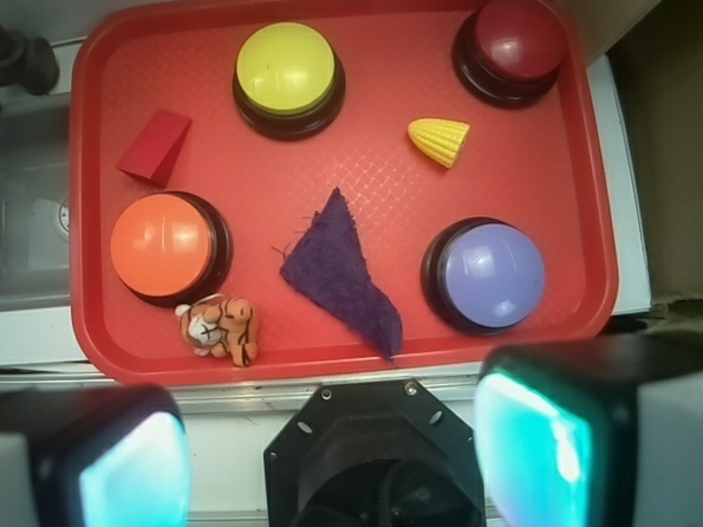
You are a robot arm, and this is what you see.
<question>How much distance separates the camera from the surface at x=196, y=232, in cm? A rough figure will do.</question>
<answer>28</answer>
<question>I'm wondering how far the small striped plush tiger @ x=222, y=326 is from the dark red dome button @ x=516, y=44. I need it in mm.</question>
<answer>309</answer>
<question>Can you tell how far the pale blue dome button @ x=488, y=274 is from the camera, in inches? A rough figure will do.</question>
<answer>11</answer>
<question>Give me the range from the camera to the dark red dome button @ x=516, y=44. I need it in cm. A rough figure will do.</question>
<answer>29</answer>
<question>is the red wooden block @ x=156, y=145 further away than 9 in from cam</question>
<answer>Yes</answer>
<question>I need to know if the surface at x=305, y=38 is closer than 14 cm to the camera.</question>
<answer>No</answer>
